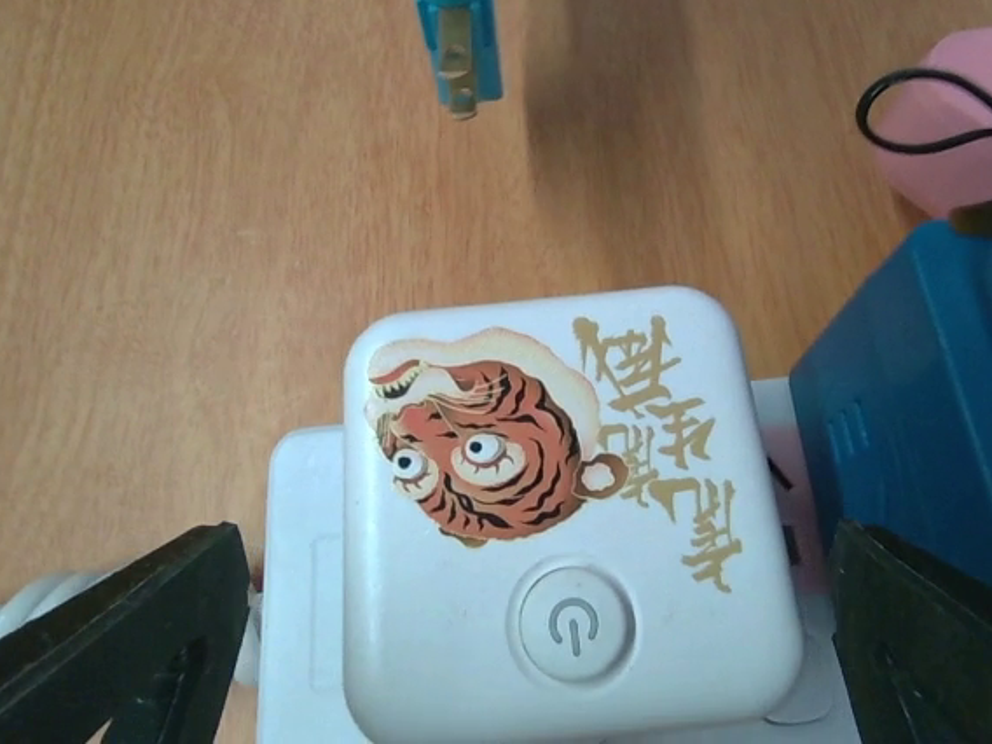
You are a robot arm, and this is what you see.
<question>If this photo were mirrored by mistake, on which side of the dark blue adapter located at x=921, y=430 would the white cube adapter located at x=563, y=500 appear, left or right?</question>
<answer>right</answer>
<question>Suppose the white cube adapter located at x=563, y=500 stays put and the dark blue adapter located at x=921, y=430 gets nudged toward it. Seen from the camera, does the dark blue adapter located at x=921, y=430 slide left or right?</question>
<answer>left</answer>
